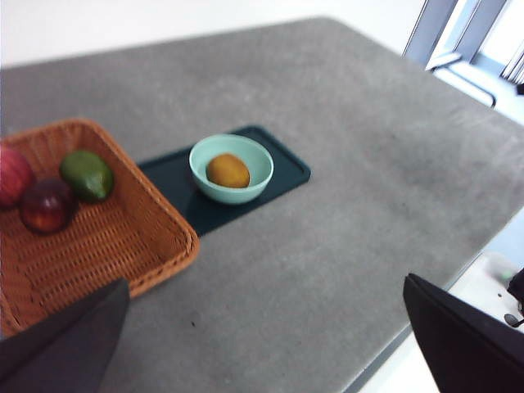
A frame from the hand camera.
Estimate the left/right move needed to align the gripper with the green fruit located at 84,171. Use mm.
Close to 228 millimetres to the left.
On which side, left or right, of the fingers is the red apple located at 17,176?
Going by the photo, left.
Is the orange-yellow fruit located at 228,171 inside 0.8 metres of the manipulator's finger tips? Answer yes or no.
Yes.
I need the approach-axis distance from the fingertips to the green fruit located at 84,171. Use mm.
339 millimetres from the fingertips.
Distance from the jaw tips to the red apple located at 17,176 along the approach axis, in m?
Roughly 0.312 metres ahead of the tips.
